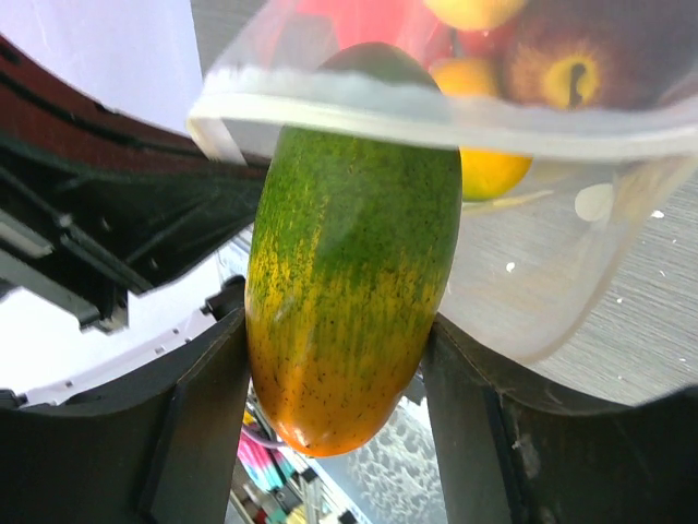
What distance is the point at (227, 149) from the camera at, in centimeters? Leave out the unit.
Answer:
17.4
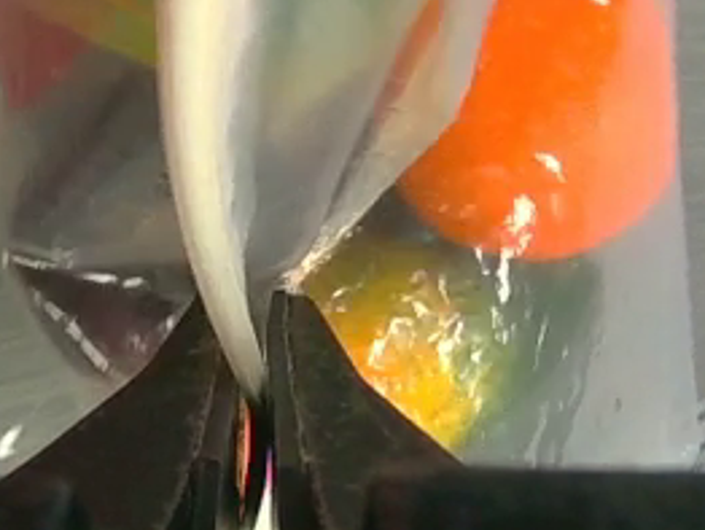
What distance is the point at (345, 426) from the camera at, in centimeters? Leave out the unit.
Answer:
9.6
